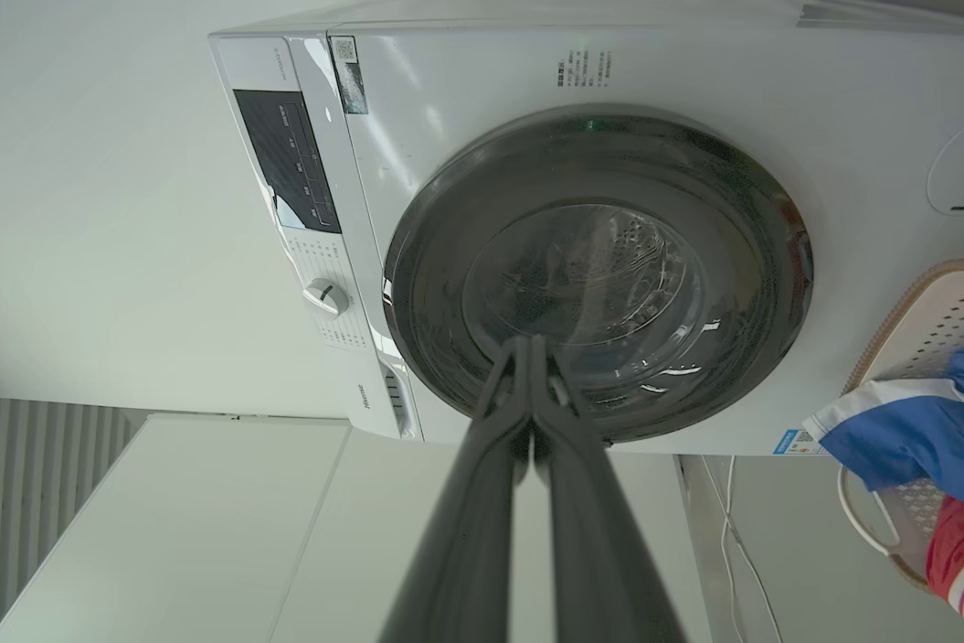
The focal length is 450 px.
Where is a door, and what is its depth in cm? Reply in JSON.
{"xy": [598, 273], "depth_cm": 57.2}
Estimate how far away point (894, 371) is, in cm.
52.4
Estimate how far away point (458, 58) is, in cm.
39.5
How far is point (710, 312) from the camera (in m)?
0.541
